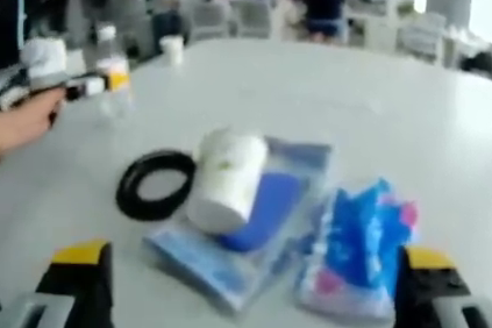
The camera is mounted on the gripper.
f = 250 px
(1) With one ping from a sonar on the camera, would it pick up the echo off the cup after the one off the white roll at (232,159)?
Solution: yes
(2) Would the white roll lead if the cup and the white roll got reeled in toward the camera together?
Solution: yes
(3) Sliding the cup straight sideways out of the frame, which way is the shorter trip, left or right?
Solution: left
